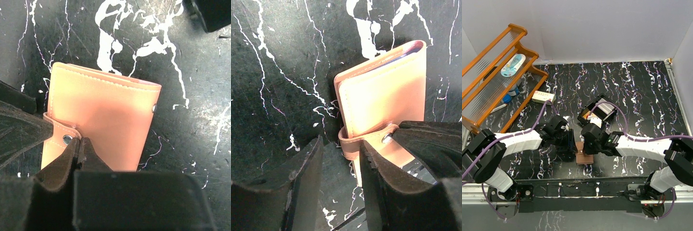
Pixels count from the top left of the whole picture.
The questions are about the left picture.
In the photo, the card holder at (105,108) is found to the right of the gripper.
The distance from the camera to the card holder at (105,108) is 5.6 in.
